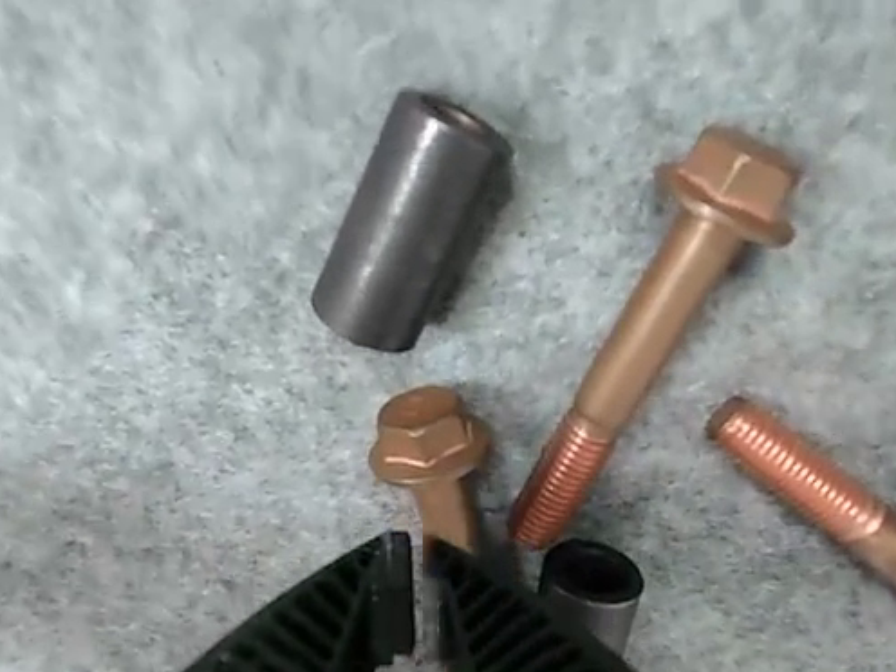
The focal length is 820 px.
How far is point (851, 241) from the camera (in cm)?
12.1
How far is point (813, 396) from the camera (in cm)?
13.4
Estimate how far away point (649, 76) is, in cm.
11.2
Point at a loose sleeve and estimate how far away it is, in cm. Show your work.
Position in the image: (412, 219)
Endpoints: (364, 346), (465, 110)
Span in the image = √((465 - 364)² + (346 - 110)²) = 257 px
True span ≈ 3.6 cm
Distance = focal length × true span / span in the image = 820 × 3.6 / 257 = 11.5 cm
